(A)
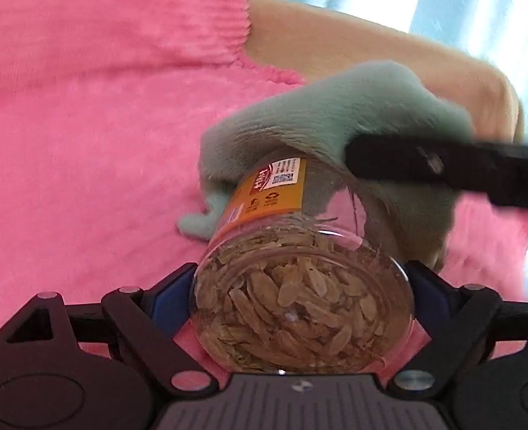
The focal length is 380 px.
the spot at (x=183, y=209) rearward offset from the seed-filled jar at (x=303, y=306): 14.1 centimetres
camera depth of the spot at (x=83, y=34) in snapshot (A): 37.5 centimetres
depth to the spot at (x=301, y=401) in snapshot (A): 5.9 centimetres
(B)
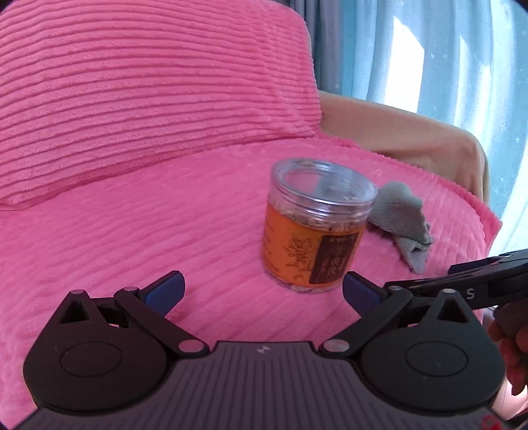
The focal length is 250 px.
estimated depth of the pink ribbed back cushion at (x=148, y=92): 35.4 centimetres
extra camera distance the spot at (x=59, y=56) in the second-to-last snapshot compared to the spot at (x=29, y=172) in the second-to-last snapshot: 11.4 centimetres
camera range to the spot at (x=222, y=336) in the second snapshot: 16.0 centimetres
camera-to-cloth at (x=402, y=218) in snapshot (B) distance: 24.8 centimetres
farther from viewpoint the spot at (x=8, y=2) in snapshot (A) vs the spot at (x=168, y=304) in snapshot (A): the spot at (x=8, y=2) in snapshot (A)
